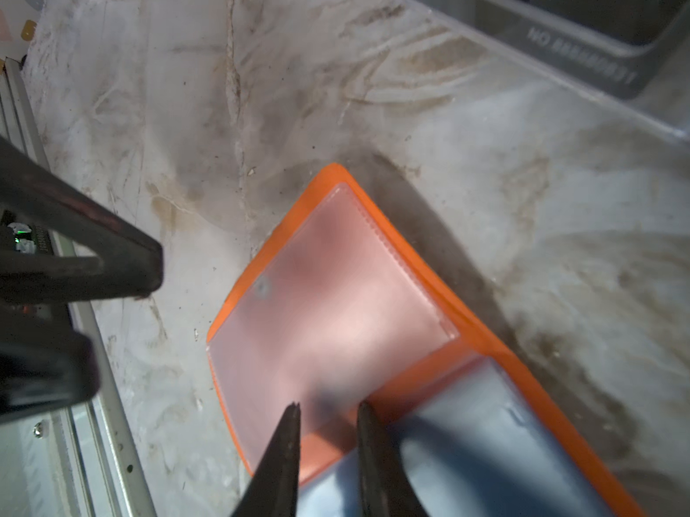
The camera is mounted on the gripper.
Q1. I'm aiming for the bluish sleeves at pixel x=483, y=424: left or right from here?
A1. right

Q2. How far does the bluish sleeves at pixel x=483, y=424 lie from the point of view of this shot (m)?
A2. 0.072

